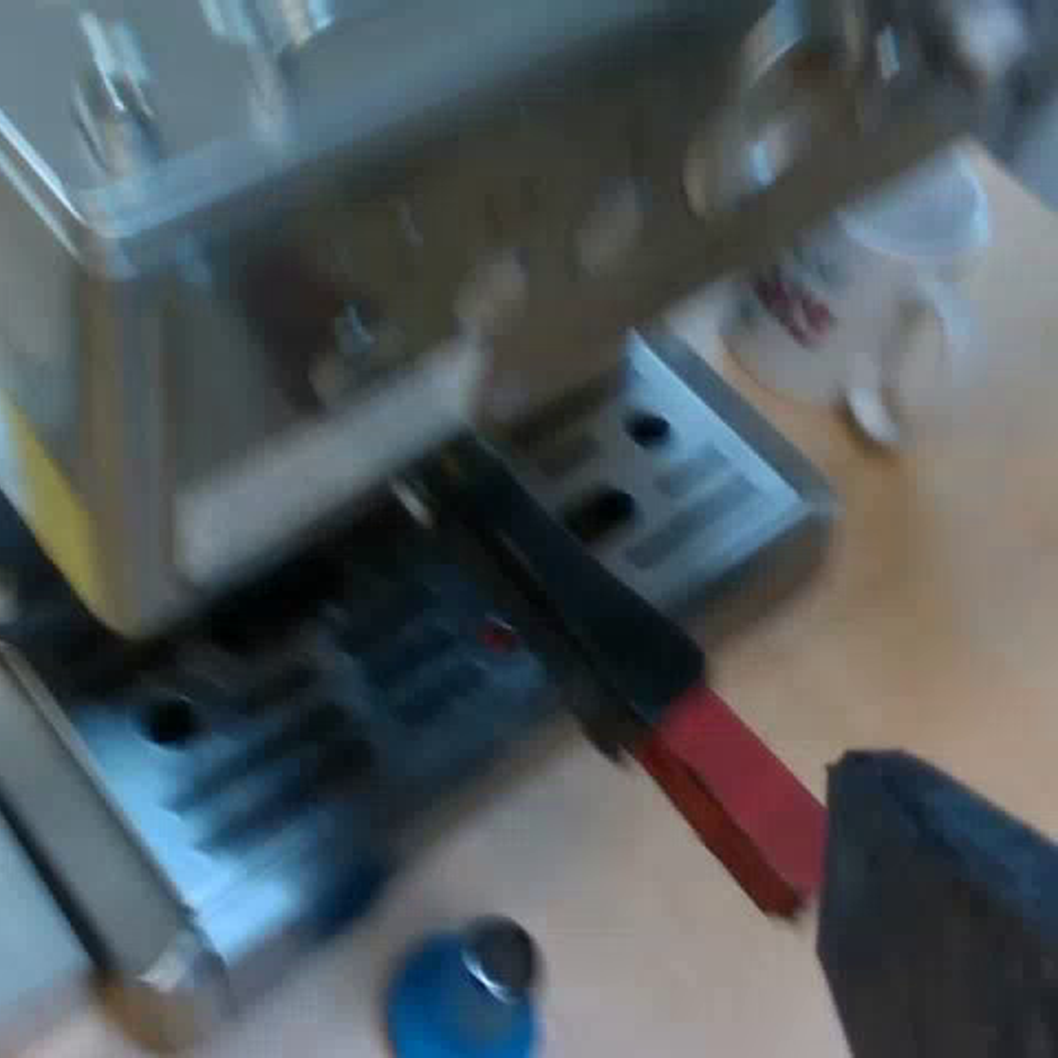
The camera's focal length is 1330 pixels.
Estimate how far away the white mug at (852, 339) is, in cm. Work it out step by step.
True size ≈ 10.2 cm
Edges: (778, 391), (977, 253)
Apparent size = sqrt((977 - 778)^2 + (391 - 253)^2) = 242 px
Depth = focal length * true size / apparent size = 1330 * 10.2 / 242 = 56.1 cm
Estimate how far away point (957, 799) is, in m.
0.105
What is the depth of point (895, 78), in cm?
28.5
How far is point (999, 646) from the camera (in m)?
0.553
